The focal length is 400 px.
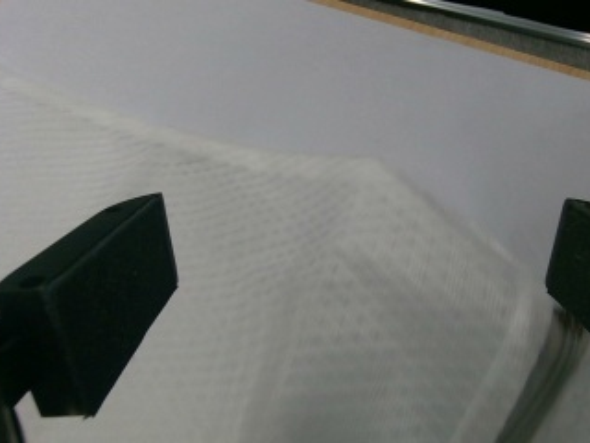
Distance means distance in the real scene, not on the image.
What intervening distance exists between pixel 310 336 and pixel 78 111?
20.9 centimetres

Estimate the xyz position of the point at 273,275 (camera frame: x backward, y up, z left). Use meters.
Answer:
(-0.212, -0.028, 0.011)

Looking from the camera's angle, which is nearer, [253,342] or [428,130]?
[253,342]

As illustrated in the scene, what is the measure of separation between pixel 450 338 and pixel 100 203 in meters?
0.203

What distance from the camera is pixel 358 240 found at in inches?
8.53

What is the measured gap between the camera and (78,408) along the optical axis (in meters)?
0.067

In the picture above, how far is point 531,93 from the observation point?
0.826 feet

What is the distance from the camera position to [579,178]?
22.1cm

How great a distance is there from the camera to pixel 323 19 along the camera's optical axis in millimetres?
303

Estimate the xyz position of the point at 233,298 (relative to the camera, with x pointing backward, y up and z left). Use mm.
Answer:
(-208, -39, 31)

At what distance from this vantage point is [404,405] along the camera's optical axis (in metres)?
0.177

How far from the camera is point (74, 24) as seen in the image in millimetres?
317

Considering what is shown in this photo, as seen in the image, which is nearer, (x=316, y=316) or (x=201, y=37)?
(x=316, y=316)

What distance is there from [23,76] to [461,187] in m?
0.300

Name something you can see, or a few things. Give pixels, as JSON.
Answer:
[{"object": "mesh", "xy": [312, 303]}]

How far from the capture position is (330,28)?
0.298 metres

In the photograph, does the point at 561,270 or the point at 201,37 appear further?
the point at 201,37

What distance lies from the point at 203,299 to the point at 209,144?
0.320 feet
